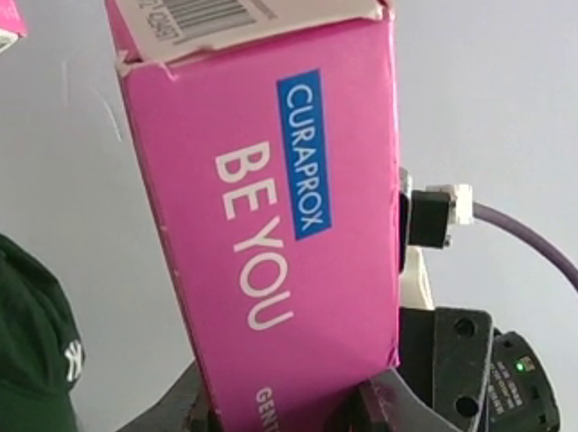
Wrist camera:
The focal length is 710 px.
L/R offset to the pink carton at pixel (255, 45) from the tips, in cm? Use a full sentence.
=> The TCP must translate sideways to align with the pink carton at pixel (255, 45), by 0.3 centimetres left.
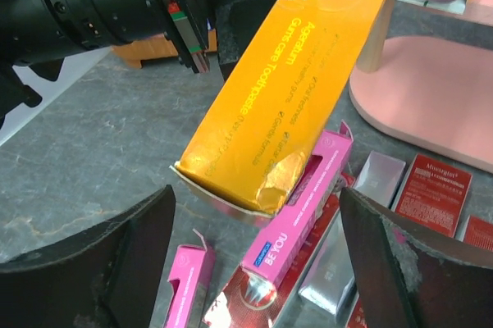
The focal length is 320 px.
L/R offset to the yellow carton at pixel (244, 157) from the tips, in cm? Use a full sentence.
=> The TCP must translate sideways to align with the yellow carton at pixel (244, 157), by 0.3 centimetres left.
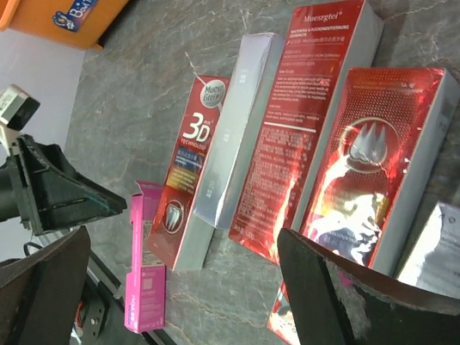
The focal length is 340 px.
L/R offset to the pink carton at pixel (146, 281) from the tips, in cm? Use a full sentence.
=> The TCP must translate sideways to align with the pink carton at pixel (146, 281), by 4.5 centimetres left.
